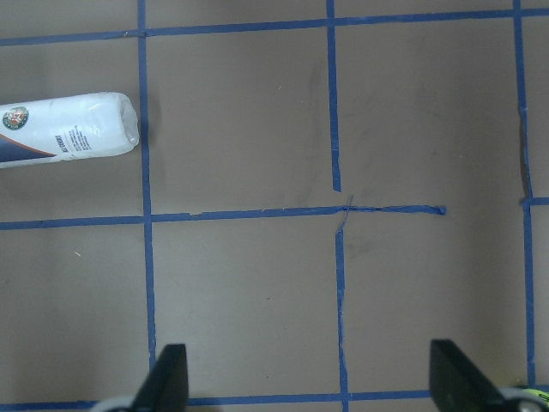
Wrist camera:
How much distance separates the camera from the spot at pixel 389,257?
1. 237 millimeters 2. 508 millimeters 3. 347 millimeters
2
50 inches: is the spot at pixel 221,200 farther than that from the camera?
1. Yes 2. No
2
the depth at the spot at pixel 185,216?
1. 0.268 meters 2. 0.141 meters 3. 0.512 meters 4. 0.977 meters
3
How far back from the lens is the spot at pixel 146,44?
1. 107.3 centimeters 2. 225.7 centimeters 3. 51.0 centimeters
3
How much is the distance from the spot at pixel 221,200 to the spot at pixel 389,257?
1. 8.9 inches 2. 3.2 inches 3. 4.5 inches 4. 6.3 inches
1
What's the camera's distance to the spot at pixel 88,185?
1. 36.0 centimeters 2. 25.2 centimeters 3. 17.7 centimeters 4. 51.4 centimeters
4
